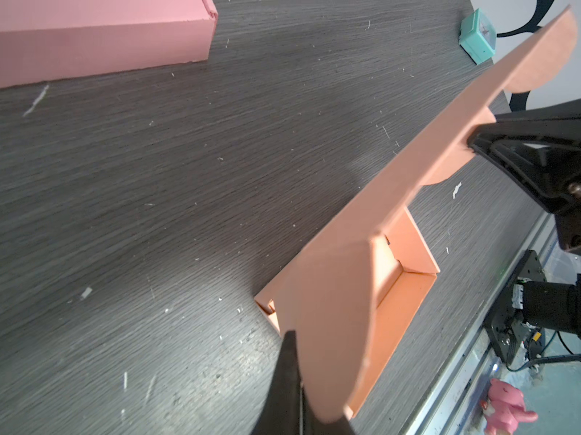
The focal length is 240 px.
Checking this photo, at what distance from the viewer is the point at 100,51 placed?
0.505 feet

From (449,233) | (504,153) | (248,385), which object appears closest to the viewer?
(504,153)

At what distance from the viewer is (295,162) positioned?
0.233 metres

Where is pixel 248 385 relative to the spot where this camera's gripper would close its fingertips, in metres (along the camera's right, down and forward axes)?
(-0.035, 0.073, 0.098)

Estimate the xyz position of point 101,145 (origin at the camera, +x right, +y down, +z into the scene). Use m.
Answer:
(-0.128, -0.046, 0.168)

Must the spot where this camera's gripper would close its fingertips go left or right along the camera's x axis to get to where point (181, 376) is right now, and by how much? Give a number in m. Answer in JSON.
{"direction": "left", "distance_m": 0.078}

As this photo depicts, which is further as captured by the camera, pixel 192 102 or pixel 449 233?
pixel 449 233

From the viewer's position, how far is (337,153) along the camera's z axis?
0.844 ft

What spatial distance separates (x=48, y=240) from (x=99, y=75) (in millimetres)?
107

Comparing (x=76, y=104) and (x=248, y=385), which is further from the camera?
(x=248, y=385)

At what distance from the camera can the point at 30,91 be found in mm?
155

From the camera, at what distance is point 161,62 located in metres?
0.185

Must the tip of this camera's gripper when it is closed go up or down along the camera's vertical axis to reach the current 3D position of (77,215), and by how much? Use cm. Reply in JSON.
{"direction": "up", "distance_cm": 4.9}

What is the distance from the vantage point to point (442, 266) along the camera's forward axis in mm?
314

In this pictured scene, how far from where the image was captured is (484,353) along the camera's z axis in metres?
0.331

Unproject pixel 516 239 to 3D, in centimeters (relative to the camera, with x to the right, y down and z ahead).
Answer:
(39.7, 3.6, 41.3)

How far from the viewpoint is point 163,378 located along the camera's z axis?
0.171 meters

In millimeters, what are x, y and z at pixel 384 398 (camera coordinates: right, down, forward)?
(95, 171, 250)

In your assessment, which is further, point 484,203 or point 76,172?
point 484,203

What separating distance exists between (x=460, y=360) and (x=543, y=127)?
29.0 cm

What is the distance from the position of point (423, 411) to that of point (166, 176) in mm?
341

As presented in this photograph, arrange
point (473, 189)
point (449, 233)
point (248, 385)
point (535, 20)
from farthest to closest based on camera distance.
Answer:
point (535, 20) → point (473, 189) → point (449, 233) → point (248, 385)

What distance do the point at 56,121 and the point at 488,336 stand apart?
514 mm

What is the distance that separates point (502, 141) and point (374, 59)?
213mm

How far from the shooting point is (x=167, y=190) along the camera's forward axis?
183mm

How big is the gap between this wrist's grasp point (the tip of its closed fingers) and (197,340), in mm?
116

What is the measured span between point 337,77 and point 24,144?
26.7cm
